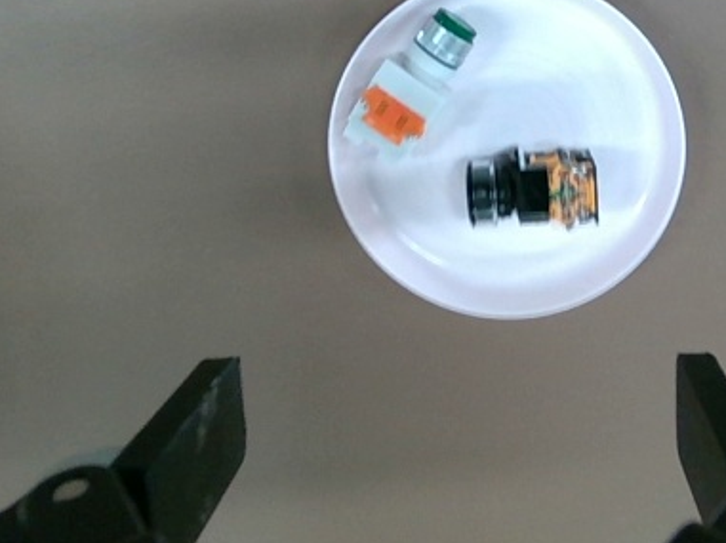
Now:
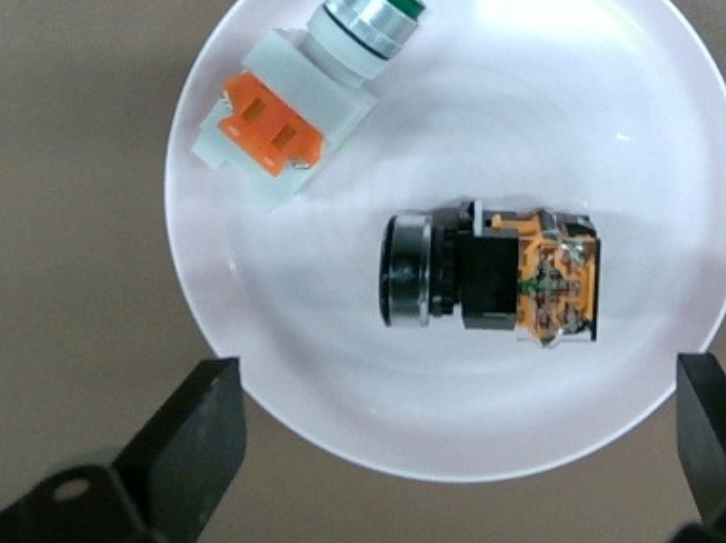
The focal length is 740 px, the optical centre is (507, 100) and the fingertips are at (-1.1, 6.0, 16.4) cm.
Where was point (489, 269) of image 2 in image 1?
[531, 188]
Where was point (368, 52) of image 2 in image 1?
[445, 66]
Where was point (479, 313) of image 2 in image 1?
[527, 213]
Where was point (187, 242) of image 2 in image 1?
[345, 189]
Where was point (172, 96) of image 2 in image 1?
[321, 100]
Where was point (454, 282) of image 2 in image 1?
[511, 197]
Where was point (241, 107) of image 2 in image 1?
[373, 107]
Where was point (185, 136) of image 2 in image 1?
[339, 125]
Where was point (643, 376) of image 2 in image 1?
[627, 245]
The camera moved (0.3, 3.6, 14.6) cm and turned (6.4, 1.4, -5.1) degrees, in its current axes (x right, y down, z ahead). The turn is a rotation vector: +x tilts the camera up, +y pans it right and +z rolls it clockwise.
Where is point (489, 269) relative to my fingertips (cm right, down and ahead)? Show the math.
In image 1: (531, 188)
Lens distortion: small, but there's too little parallax to triangulate reliably
Estimated depth ≈ 22.5 cm
Right of the camera = (x - centre x) · depth / focal length = (489 - 507) · 22.5 / 740 = -0.5 cm
Down from the camera = (y - centre y) · depth / focal length = (269 - 100) · 22.5 / 740 = 5.1 cm
From the fingertips = (right, down, depth) - fingertips = (-0.5, 5.1, 22.5) - (-1.1, 6.0, 16.4) = (0.6, -0.9, 6.1) cm
Is that point where the fingertips would close? no
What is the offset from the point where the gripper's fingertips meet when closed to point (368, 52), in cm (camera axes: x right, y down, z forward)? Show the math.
In image 1: (445, 66)
Lens distortion: small
Corrected for the turn = (445, 66) rotated by (-6.4, -1.4, 5.1) degrees = (426, 142)
Parallax in y = 142 - 52 = 90 px
Pixels from centre = 142 - 100 = 42 px
Depth = (focal length · move down - pixels from centre · move ahead) / parallax = (740 · 3.6 - 42 · 14.6) / 90 = (2664 - 613.2) / 90 = 2050.8 / 90 = 22.8 cm
Right of the camera = (x - centre x) · depth / focal length = (368 - 507) · 22.8 / 740 = -4.3 cm
Down from the camera = (y - centre y) · depth / focal length = (52 - 100) · 22.8 / 740 = -1.5 cm
From the fingertips = (right, down, depth) - fingertips = (-4.3, -1.5, 22.8) - (-1.1, 6.0, 16.4) = (-3.2, -7.5, 6.4) cm
Is that point where the fingertips would close? no
